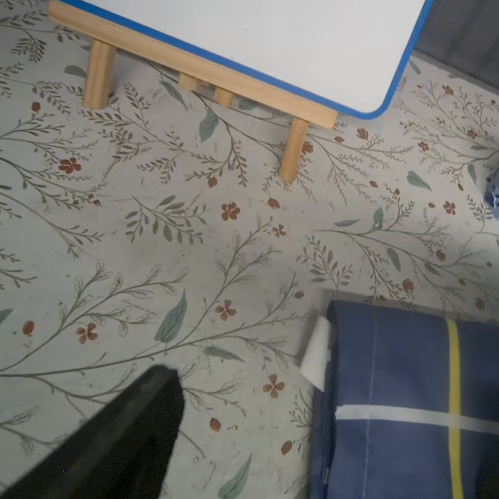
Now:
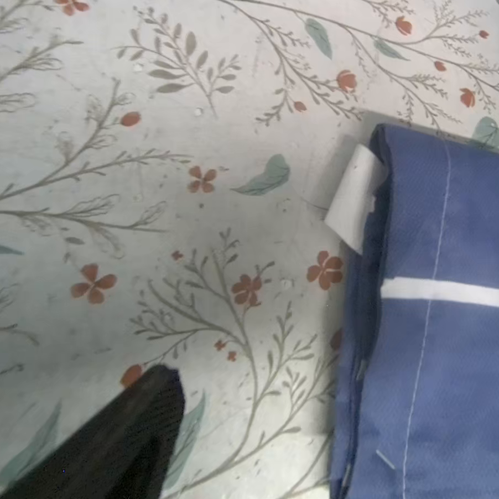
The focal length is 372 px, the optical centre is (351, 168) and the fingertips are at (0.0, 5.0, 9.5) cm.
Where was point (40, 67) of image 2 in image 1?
[262, 263]
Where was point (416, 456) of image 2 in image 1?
out of view
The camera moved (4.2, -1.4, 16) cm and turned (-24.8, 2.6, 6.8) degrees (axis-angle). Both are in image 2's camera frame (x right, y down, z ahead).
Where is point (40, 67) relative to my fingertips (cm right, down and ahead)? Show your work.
In image 1: (262, 263)
Lens distortion: small
Corrected for the turn = (262, 263) rotated by (24.8, -2.6, -6.8) degrees = (248, 111)
Parallax in x = 248 - 40 = 208 px
Pixels from centre = 248 - 351 = -103 px
Depth = (focal length * move right - pixels from centre * move ahead) / parallax = (372 * 4.2 - (-103) * 16) / 208 = (1562.4 - (-1648)) / 208 = 3210.4 / 208 = 15.4 cm
Right of the camera ~ -12.9 cm
Down from the camera ~ -3.9 cm
From the fingertips = (right, down, depth) - fingertips = (-12.9, -3.9, 15.4) - (0.0, 5.0, 9.5) = (-12.9, -8.9, 5.9) cm
Between the fingers? no
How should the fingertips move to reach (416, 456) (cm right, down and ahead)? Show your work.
In image 1: out of view, so can't triangulate
Depth by eye ~ 15.5 cm
Right of the camera ~ 2.7 cm
Down from the camera ~ 11.2 cm
From the fingertips = (right, down, depth) - fingertips = (2.7, 11.2, 15.5) - (0.0, 5.0, 9.5) = (2.7, 6.2, 6.0) cm
Between the fingers? no
